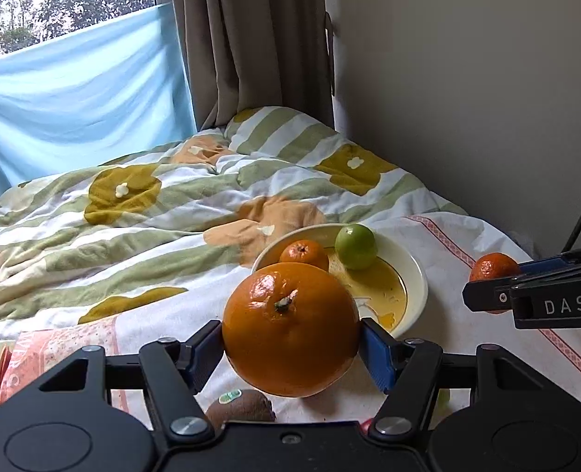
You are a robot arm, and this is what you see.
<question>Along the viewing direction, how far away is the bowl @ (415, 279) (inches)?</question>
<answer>I'd estimate 15.1 in.</answer>
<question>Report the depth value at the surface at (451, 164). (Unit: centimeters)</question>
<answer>That's 102.9 cm.</answer>
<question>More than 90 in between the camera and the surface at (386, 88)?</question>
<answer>no</answer>
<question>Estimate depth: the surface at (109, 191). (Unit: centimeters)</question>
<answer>Maybe 93.6 cm.</answer>
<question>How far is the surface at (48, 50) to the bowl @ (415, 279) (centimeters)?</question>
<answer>Close to 154.8 cm.</answer>
